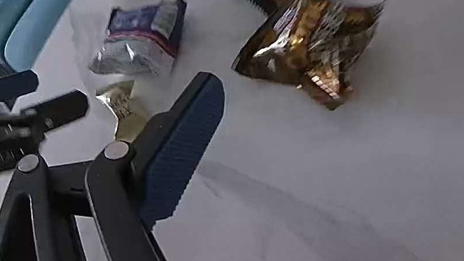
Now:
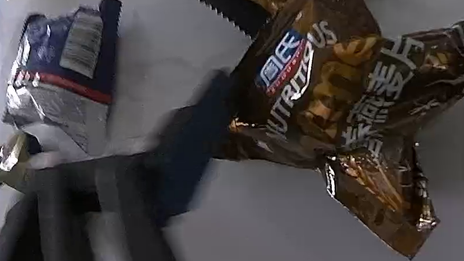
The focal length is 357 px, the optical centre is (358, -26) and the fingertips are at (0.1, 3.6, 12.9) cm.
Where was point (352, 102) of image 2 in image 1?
[315, 28]
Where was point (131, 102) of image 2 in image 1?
[188, 57]
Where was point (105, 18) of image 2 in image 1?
[179, 8]
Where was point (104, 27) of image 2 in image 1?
[178, 12]
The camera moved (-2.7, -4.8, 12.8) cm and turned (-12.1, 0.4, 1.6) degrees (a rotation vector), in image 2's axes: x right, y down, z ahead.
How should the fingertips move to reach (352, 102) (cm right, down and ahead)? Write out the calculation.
In image 1: (315, 28)
Lens distortion: small
Without the rotation = (315, 28) rotated by (12.1, -0.4, -1.6) degrees = (313, -47)
Disparity in y = -47 - 102 = -149 px
Pixels from centre = -47 - (-26) = -21 px
Depth = (focal length * move down - pixels from centre * move ahead) / disparity = (357 * (-4.8) - (-21) * 12.8) / (-149) = (-1713.6 - (-268.8)) / (-149) = -1444.8 / (-149) = 9.7 cm
Right of the camera = (x - centre x) * depth / focal length = (352 - 358) * 9.7 / 357 = -0.2 cm
Down from the camera = (y - centre y) * depth / focal length = (102 - (-26)) * 9.7 / 357 = 3.5 cm
From the fingertips = (right, down, depth) - fingertips = (-0.2, 3.5, 9.7) - (0.1, 3.6, 12.9) = (-0.3, -0.1, -3.2) cm
Between the fingers? maybe
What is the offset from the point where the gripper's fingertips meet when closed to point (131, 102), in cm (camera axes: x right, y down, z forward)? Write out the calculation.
In image 1: (188, 57)
Lens distortion: too large to triangulate
Depth ≈ 14.0 cm
Right of the camera ≈ -11.1 cm
Down from the camera ≈ 6.2 cm
From the fingertips = (right, down, depth) - fingertips = (-11.1, 6.2, 14.0) - (0.1, 3.6, 12.9) = (-11.2, 2.6, 1.1) cm
Between the fingers? no
